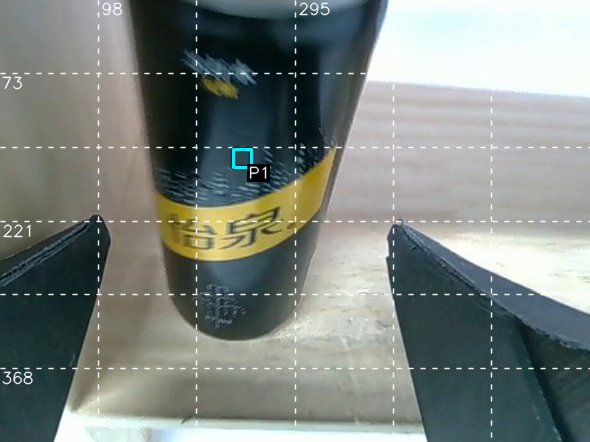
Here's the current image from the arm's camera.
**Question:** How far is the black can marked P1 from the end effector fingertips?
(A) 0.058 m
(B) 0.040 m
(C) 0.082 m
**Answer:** (B)

